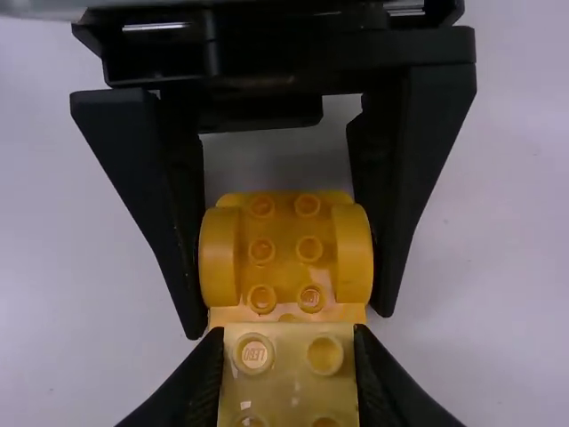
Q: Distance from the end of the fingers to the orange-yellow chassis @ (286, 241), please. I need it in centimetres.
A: approximately 3.1 centimetres
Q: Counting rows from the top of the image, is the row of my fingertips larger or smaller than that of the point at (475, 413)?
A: smaller
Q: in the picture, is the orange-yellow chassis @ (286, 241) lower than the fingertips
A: no
